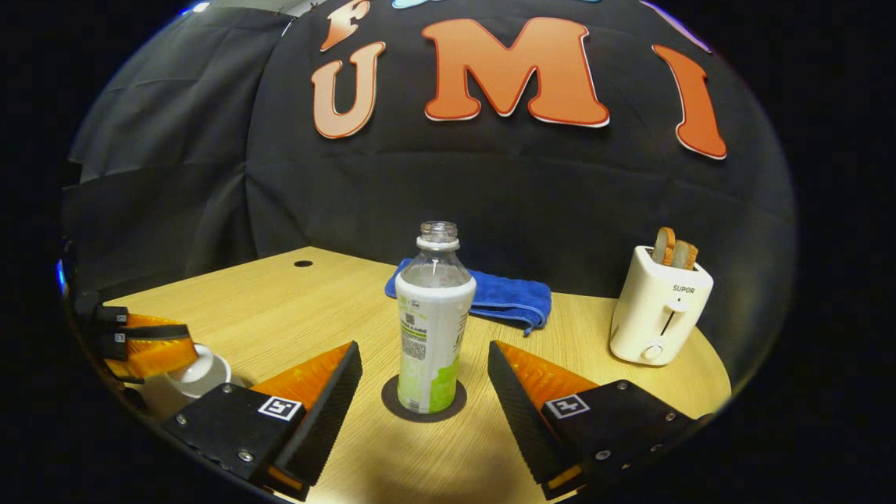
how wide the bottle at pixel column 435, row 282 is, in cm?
Around 4.3 cm

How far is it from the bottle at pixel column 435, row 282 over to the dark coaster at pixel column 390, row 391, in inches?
Around 6.6 in

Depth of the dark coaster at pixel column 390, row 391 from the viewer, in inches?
Around 8.3 in

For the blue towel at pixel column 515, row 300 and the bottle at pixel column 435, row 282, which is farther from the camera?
The blue towel

